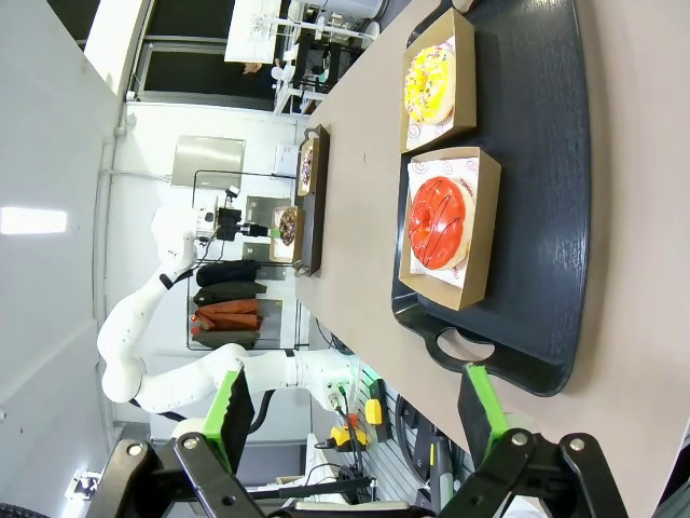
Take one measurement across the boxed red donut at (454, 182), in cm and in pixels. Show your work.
Physical size ≈ 15.3 cm
Edge pixels: (442, 304), (456, 147)
Apparent size = √((456 − 442)² + (304 − 147)²) = 158 px
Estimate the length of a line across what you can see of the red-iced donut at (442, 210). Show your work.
Physical size ≈ 9.1 cm
Edge pixels: (441, 177), (441, 269)
Apparent size = 269 − 177 = 92 px
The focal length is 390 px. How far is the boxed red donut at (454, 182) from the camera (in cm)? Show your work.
Depth = focal length × physical size / apparent size = 390 × 15.3 / 158 = 37.8 cm
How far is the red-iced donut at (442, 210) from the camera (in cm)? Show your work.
Depth = focal length × physical size / apparent size = 390 × 9.1 / 92 = 38.6 cm
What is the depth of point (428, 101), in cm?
39.6
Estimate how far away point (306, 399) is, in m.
4.705
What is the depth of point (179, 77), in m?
4.068
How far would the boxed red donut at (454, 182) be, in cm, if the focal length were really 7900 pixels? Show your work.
Depth = focal length × physical size / apparent size = 7900 × 15.3 / 158 = 765.0 cm
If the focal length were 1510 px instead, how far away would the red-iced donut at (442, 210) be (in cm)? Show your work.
Depth = focal length × physical size / apparent size = 1510 × 9.1 / 92 = 149.4 cm
